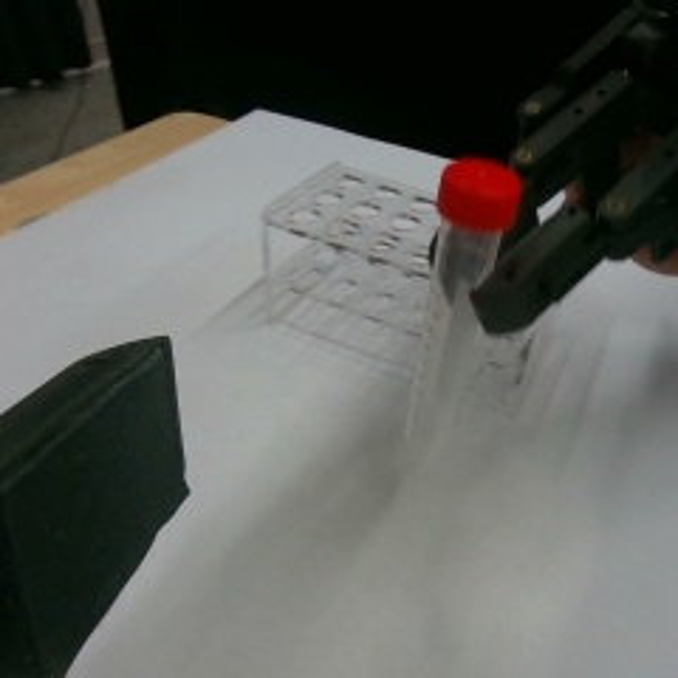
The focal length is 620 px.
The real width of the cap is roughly 2.1cm.
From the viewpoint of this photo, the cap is 15.2cm away.
